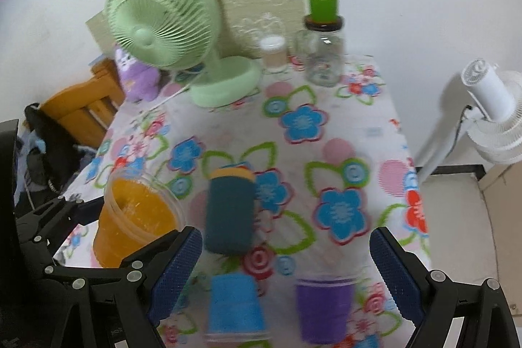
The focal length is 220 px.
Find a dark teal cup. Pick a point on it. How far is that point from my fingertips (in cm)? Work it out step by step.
Where the fingertips would meet: at (287, 229), depth ≈ 12.9 cm
Dark teal cup: at (229, 210), depth ≈ 26.6 cm
Ahead = object depth - fingertip depth = 26.6 - 12.9 = 13.7 cm
Right of the fingertips ≈ -7.0 cm
Down from the fingertips ≈ 1.6 cm
Distance = √(ahead² + right² + down²) = √(13.7² + (-7.0)² + 1.6²) = 15.5 cm
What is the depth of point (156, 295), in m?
0.06
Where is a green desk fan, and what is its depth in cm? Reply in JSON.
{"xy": [168, 29], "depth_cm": 23.8}
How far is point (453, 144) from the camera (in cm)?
53.0
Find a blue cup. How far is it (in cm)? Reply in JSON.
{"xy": [235, 307], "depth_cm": 19.9}
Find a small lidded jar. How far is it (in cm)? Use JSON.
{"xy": [273, 55], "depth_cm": 43.4}
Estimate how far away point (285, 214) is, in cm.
30.8
